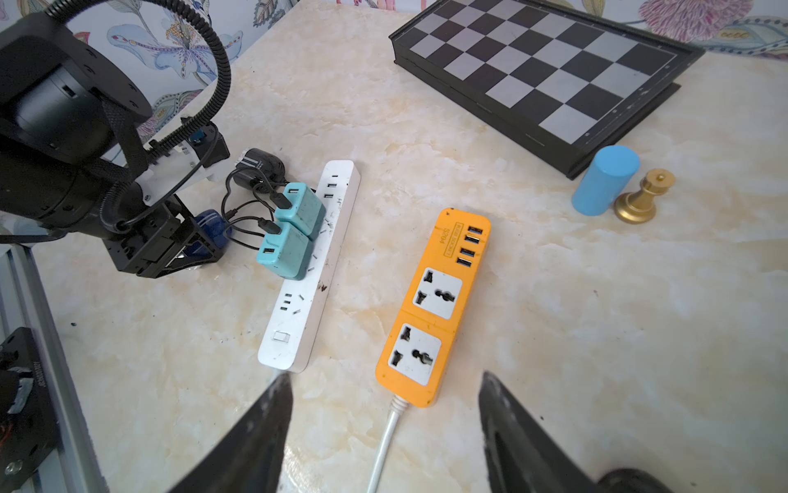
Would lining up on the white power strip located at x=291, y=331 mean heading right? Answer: No
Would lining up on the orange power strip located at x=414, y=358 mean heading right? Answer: Yes
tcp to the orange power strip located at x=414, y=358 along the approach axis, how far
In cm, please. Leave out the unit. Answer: 9.2
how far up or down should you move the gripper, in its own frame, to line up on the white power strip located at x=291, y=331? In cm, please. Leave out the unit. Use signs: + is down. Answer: 10.2
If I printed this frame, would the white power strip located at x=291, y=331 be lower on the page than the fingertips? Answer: No
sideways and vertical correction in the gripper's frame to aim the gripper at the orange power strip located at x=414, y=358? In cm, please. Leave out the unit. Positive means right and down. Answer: 2.2, 8.9
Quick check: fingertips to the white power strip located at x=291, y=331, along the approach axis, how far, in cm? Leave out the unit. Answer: 13.1
